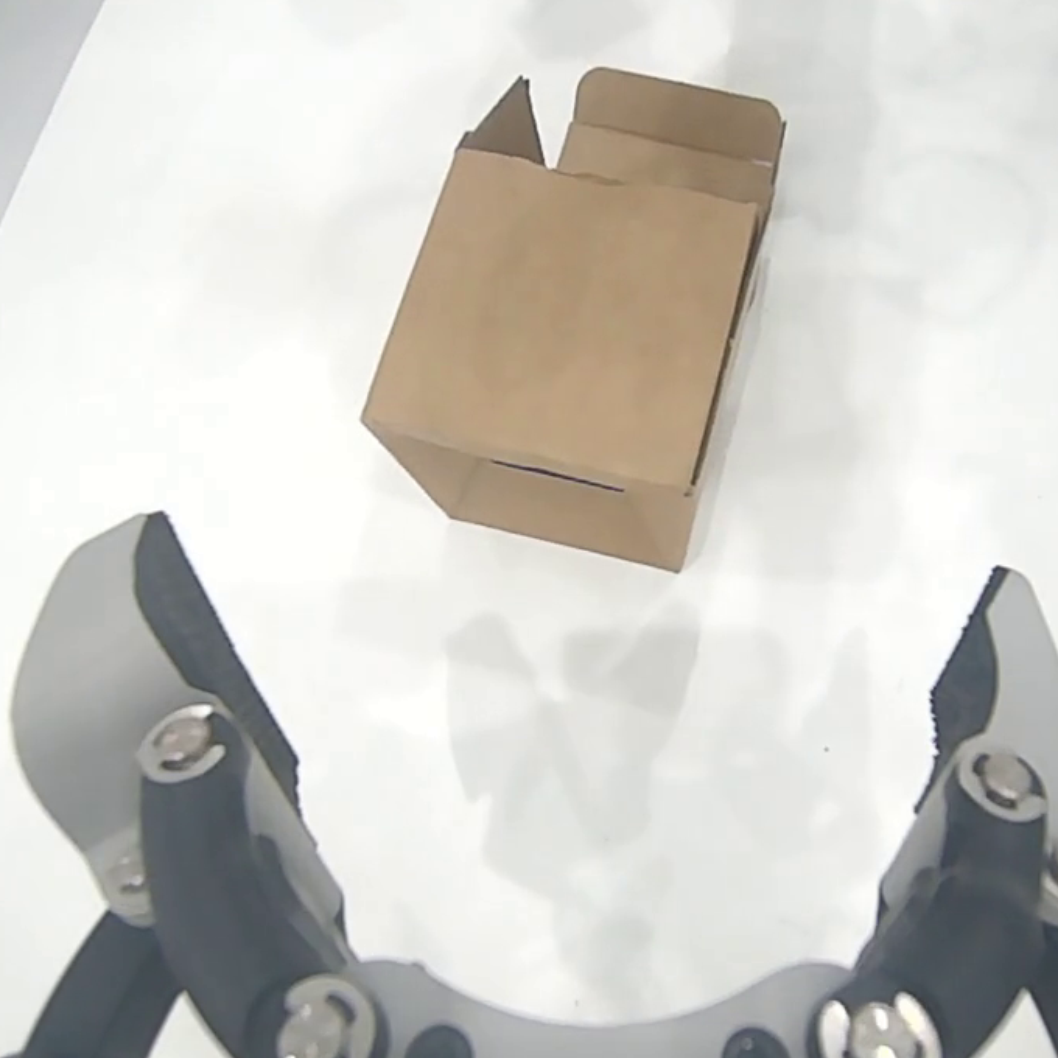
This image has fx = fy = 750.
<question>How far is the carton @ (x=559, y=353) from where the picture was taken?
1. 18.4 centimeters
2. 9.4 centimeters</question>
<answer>1</answer>
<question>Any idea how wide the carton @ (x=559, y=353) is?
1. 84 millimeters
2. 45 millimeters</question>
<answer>1</answer>
